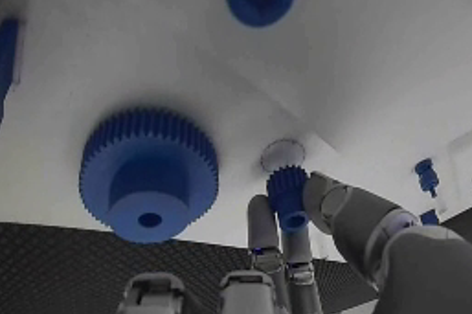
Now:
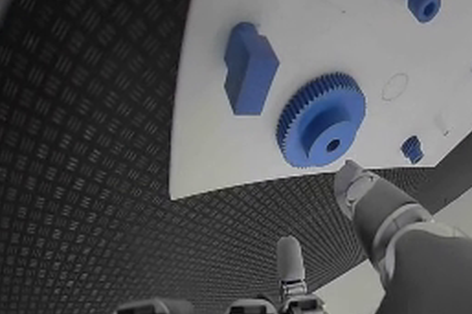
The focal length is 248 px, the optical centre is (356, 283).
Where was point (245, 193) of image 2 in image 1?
[77, 235]
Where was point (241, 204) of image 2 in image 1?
[76, 246]
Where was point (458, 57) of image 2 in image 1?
[392, 146]
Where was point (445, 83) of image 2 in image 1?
[371, 176]
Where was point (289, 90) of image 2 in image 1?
[94, 120]
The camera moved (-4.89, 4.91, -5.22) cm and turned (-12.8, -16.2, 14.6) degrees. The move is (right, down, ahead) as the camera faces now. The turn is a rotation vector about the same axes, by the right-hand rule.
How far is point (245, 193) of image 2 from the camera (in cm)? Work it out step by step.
In image 1: (77, 235)
Lens distortion: too large to triangulate
Depth ≈ 18.1 cm
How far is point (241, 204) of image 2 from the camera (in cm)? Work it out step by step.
In image 1: (76, 246)
Lens distortion: too large to triangulate
Depth ≈ 19.0 cm
